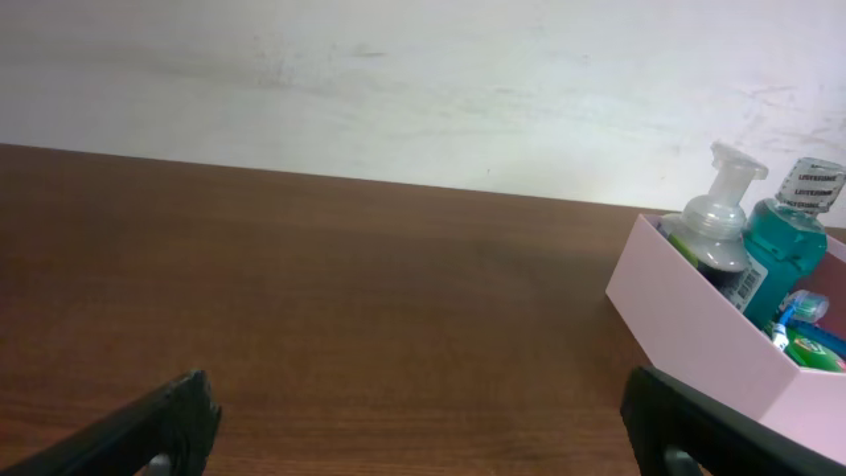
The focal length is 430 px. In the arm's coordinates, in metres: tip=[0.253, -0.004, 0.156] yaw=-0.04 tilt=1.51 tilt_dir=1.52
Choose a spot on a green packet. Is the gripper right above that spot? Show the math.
Green packet: at (809, 355)
Spot straight below the gripper: below the picture
Error right in the picture ≈ 0.343 m
Error up in the picture ≈ 0.194 m
Picture right, in the arm's axes = (cos(yaw), sin(yaw)) = (cos(-0.04), sin(-0.04)) = (0.999, -0.040)
Picture up, in the arm's axes = (-sin(yaw), cos(yaw)) = (0.040, 0.999)
Move = error right × picture right + error up × picture up = 0.343 × (0.999, -0.040) + 0.194 × (0.040, 0.999) = (0.350, 0.180) m
Target = tip + move = (0.253, -0.004) + (0.350, 0.180) = (0.603, 0.176) m
Length of the move = √(0.350² + 0.180²) = 0.394 m
Lined up (within 0.02 m)? 0.394 ≥ 0.02, so no
